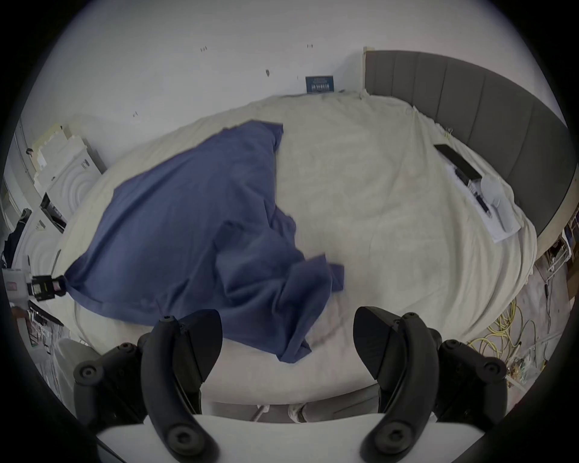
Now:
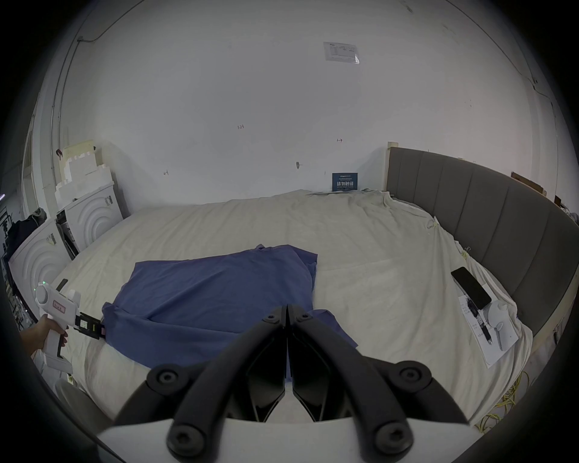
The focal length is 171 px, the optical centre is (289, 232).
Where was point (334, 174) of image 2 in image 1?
[307, 78]
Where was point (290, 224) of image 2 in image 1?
[259, 115]
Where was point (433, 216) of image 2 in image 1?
[412, 105]
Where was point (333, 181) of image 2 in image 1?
[307, 84]
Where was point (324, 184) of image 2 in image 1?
[298, 88]
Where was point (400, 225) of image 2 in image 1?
[375, 109]
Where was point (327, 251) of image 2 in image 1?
[295, 124]
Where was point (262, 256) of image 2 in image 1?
[227, 134]
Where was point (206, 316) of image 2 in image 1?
[172, 194]
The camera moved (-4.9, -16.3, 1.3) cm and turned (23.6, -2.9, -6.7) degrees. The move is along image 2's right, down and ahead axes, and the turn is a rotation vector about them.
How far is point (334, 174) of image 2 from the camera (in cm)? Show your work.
Match in image 1: (307, 78)
Lens distortion: too large to triangulate
Depth ≈ 107.4 cm
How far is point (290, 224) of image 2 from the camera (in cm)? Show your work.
Match in image 1: (259, 115)
Lens distortion: too large to triangulate
Depth ≈ 67.6 cm
